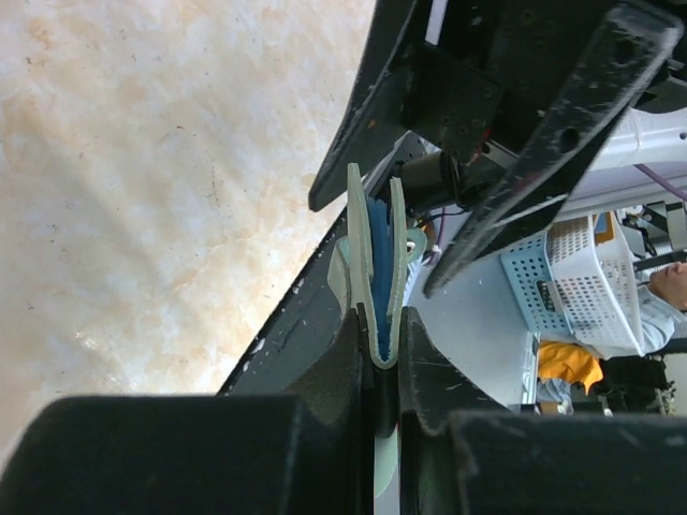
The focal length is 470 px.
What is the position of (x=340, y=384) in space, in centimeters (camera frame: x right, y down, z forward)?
(0.0, 2.3, 8.5)

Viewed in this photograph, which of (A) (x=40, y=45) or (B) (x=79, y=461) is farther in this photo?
(A) (x=40, y=45)

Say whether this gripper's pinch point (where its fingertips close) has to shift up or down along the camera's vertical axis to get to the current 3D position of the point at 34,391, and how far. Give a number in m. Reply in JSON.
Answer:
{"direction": "down", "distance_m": 0.040}

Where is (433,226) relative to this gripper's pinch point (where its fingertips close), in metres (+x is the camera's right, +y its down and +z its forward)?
(0.101, -0.058, 0.437)

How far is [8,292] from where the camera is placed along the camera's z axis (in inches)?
8.47

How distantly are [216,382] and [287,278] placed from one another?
0.326 ft

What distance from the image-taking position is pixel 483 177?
1.462ft

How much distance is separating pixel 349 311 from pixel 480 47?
0.14m

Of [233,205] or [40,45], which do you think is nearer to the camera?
[40,45]

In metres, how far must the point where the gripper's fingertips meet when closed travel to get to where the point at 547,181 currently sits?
0.10

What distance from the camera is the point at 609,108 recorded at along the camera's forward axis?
15.2cm

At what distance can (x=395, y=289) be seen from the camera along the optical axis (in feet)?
0.40

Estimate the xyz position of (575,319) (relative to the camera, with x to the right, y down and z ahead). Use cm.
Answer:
(42.8, 11.4, 81.7)

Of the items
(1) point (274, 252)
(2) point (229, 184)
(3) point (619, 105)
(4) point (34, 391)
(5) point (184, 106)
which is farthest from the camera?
(1) point (274, 252)

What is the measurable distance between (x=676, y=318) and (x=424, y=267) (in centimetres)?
155.5

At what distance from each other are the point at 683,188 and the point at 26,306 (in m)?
0.72

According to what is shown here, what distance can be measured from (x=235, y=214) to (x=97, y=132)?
0.10 metres

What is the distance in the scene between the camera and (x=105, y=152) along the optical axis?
262 mm

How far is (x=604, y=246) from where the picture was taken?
2.975 feet

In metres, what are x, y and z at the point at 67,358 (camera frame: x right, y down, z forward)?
(-0.130, 0.048, 0.229)

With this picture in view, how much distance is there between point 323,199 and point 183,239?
0.12 m

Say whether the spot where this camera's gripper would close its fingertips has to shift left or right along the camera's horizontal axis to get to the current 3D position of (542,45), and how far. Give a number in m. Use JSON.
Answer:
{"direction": "right", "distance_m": 0.064}

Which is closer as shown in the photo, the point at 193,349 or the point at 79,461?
the point at 79,461

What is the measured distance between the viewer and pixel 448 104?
8.65 inches

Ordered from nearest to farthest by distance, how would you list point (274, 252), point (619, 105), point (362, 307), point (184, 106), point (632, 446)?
1. point (632, 446)
2. point (362, 307)
3. point (619, 105)
4. point (184, 106)
5. point (274, 252)

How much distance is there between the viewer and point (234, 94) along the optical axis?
352 millimetres

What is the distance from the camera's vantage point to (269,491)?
0.03m
